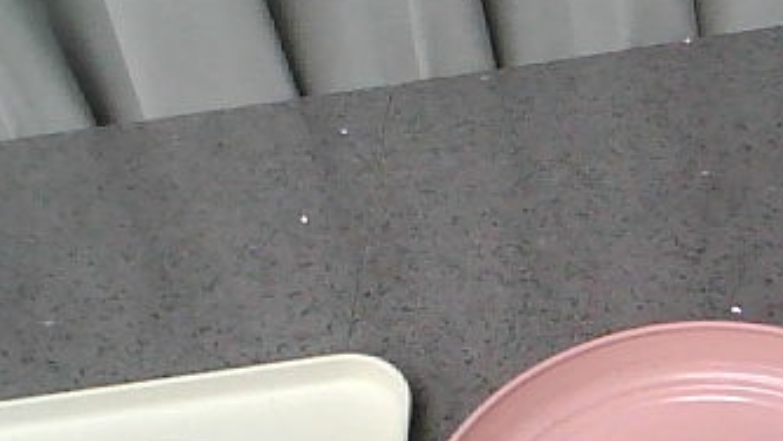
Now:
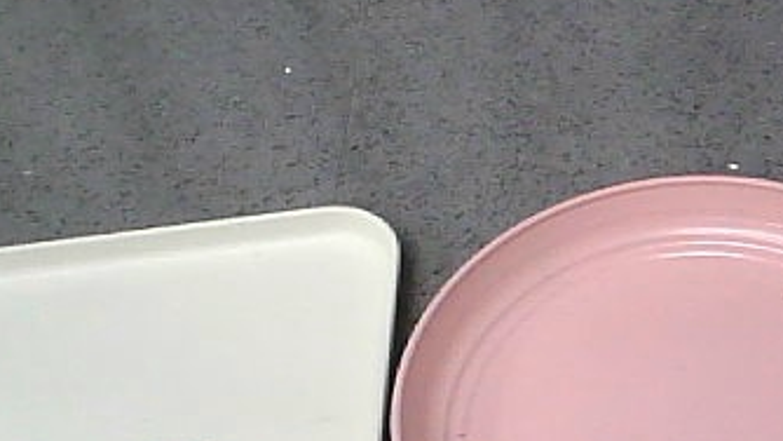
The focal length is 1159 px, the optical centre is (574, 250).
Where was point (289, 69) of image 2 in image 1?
[305, 218]
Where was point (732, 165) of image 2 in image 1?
[735, 308]
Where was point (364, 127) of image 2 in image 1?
[377, 274]
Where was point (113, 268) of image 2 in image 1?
[130, 417]
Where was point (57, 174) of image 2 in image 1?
[77, 324]
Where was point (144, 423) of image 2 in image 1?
out of view
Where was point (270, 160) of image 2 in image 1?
[285, 307]
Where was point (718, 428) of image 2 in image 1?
out of view
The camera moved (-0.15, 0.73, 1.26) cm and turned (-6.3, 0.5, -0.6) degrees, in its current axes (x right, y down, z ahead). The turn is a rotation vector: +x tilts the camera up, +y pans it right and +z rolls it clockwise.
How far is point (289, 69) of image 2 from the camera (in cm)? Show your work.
In image 1: (305, 218)
Lens distortion: small
Corrected for the turn = (305, 218) rotated by (6.3, -0.5, 0.6) degrees = (293, 86)
Disparity in y = 86 - 69 = 17 px
Pixels from centre = 86 - 250 = -164 px
Depth = (focal length × move down - pixels from centre × move ahead) / disparity = (1159 × 0.73 - (-164) × 1.26) / 17 = (846.07 - (-206.64)) / 17 = 1052.71 / 17 = 61.9 cm
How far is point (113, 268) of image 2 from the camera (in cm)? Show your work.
In image 1: (130, 417)
Lens distortion: small
Corrected for the turn = (130, 417) rotated by (6.3, -0.5, 0.6) degrees = (122, 284)
Disparity in y = 284 - 268 = 16 px
Pixels from centre = 284 - 250 = 34 px
Depth = (focal length × move down - pixels from centre × move ahead) / disparity = (1159 × 0.73 - 34 × 1.26) / 16 = (846.07 - 42.84) / 16 = 803.23 / 16 = 50.2 cm
